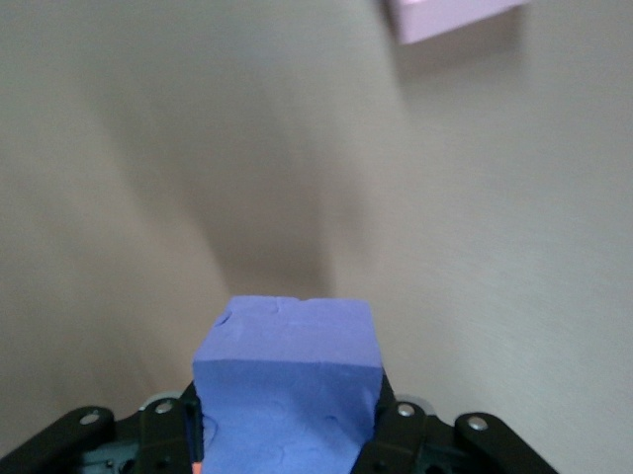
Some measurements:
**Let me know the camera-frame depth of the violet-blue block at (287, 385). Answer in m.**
~0.113 m

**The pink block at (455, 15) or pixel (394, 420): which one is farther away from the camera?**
The pink block at (455, 15)

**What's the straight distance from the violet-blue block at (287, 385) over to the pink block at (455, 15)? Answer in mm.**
~198 mm

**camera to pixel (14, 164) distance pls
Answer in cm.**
~26.0 cm

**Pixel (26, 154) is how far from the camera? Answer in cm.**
~25.7 cm

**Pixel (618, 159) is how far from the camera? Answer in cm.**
~19.7 cm

